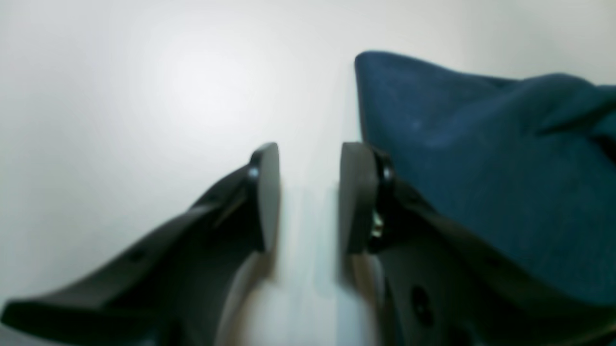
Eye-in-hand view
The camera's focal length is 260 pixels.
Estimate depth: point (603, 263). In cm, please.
14.0 cm.
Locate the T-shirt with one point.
(481, 158)
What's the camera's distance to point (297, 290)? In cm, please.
12.3 cm.
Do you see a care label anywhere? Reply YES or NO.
NO.
